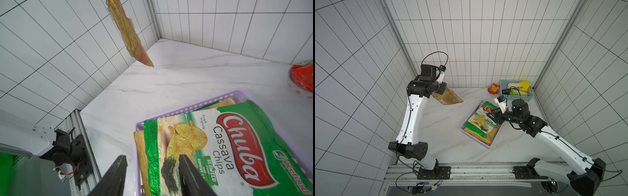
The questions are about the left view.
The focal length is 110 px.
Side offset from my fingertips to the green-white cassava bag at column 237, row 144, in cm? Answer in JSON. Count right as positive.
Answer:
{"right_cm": 18.4}
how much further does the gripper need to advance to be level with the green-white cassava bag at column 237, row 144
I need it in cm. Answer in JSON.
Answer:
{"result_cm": 11.1}
